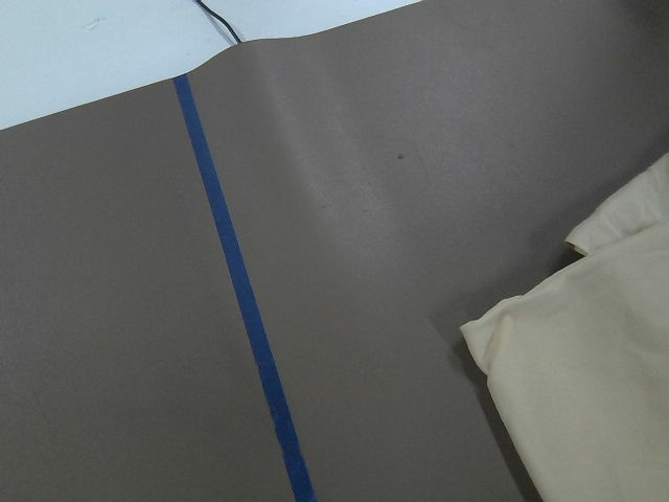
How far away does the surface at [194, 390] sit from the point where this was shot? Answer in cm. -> 27.1
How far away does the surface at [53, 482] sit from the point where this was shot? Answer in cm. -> 25.8
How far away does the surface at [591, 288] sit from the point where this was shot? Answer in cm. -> 28.0
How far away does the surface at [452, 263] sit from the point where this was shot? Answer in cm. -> 29.1
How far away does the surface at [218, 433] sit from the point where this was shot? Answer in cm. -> 26.3
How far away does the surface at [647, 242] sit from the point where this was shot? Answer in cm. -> 28.9
